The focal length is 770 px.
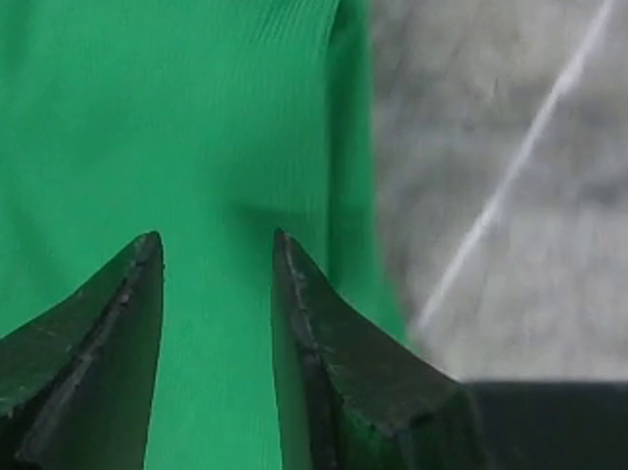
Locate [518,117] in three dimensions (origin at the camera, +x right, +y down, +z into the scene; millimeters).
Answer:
(52, -30, 199)

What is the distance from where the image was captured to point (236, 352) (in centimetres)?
22.8

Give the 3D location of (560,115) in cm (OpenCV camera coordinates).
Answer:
(6.2, -3.1, 19.7)

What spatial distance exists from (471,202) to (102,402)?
0.140 metres

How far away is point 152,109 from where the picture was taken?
20.1cm

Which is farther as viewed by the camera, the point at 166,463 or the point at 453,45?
the point at 166,463

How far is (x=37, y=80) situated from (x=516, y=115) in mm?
129

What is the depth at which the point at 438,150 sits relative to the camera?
20.4 cm

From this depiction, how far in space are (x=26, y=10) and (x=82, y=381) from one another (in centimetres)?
15.0

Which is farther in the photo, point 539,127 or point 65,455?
point 539,127

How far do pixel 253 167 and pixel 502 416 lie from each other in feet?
0.559

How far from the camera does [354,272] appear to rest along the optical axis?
0.217 meters

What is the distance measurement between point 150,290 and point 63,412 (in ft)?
0.190

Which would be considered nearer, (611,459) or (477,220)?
(611,459)

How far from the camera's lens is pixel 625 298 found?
213mm

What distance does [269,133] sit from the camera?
197 millimetres

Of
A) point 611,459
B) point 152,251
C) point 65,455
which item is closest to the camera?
point 611,459

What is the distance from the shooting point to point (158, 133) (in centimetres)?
20.4

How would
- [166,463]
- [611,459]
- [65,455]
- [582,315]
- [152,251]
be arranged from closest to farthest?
[611,459] → [65,455] → [152,251] → [582,315] → [166,463]

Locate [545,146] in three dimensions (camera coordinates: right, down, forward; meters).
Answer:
(0.059, -0.023, 0.201)

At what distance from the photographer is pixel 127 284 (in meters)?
0.114

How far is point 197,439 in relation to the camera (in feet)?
0.806

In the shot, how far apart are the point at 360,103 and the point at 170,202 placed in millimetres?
59
